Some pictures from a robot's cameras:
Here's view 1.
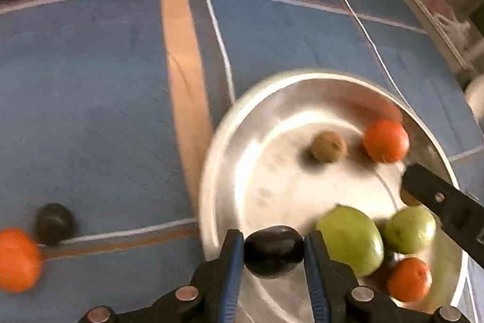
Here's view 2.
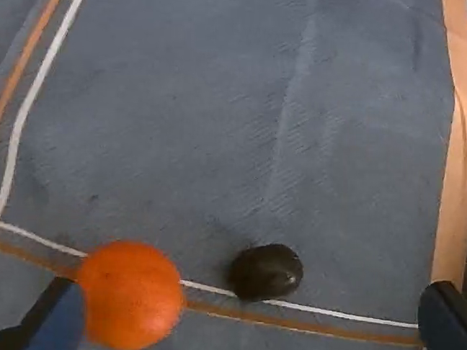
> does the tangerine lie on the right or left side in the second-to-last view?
right
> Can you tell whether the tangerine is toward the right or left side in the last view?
left
